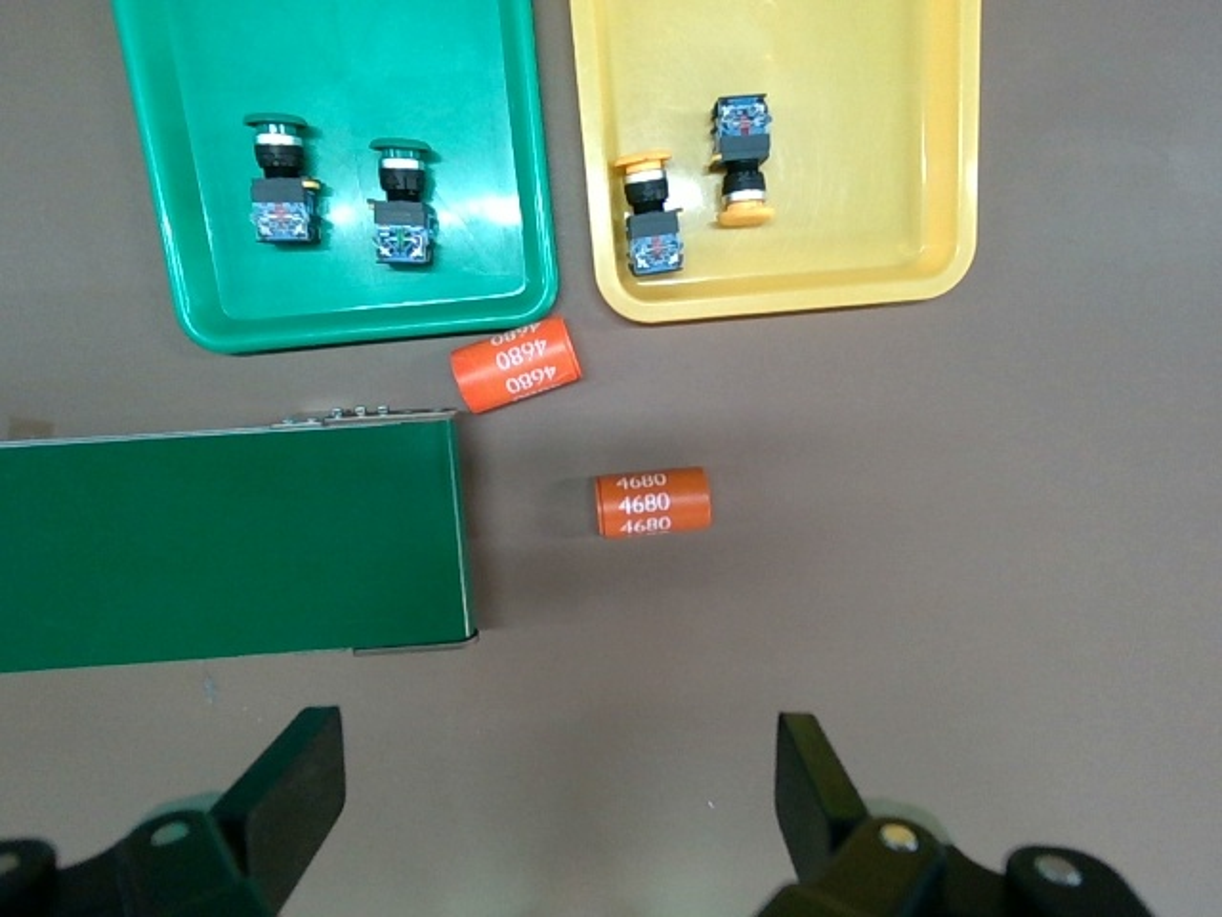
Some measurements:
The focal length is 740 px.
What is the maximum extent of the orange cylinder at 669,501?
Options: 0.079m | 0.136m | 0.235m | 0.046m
0.079m
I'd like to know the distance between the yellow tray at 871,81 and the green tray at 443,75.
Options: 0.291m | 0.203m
0.291m
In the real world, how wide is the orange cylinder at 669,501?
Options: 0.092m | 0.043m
0.043m
